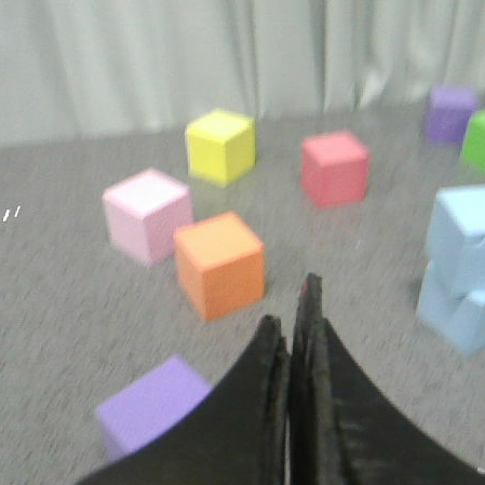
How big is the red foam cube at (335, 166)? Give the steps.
Actual span ≈ 8.9 cm
Edge pixels: (335, 133), (335, 204)
Span in pixels = 204 - 133 = 71 px
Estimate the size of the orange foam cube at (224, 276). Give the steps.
Actual span ≈ 8.6 cm
Edge pixels: (207, 220), (235, 309)
Span in pixels = sqrt((235 - 207)^2 + (309 - 220)^2) = 93 px
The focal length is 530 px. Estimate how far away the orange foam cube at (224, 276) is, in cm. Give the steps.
Distance from the camera = focal length * actual span / span in pixels = 530 * 8.6 / 93 = 49.0 cm
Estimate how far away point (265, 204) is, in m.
0.629
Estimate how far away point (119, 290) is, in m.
0.501
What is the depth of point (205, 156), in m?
0.654
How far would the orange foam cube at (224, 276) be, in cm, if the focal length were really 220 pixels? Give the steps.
Distance from the camera = focal length * actual span / span in pixels = 220 * 8.6 / 93 = 20.3 cm
